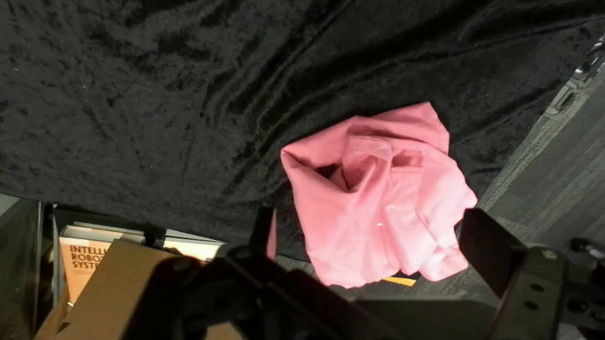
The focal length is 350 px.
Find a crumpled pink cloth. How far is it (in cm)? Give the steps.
Pixel: (380, 203)
Endpoints: (300, 225), (465, 179)
Apparent size = sqrt((465 - 300)^2 + (225 - 179)^2) = 171 px
True size: about 16.8 cm
Depth = focal length * true size / apparent size = 350 * 16.8 / 171 = 34.4 cm
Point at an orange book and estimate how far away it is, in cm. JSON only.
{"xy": [82, 269], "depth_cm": 87.7}
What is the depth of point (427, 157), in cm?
31.6
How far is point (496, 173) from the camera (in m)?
0.357
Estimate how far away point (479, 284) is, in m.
1.814
